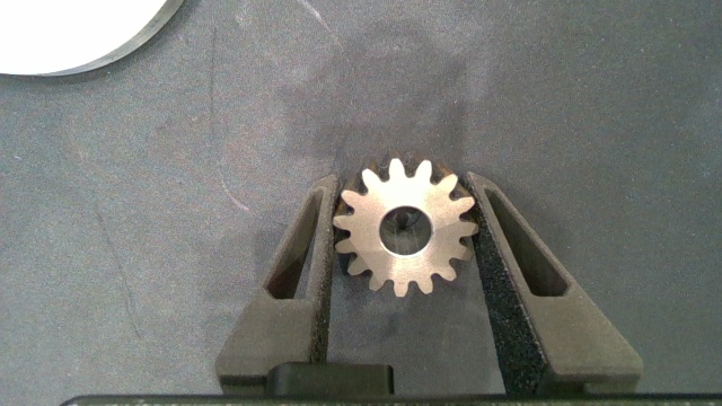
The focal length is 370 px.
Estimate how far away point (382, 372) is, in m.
0.060
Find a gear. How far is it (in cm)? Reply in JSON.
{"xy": [404, 224], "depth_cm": 12.1}
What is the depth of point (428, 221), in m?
0.111
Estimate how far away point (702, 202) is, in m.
0.126
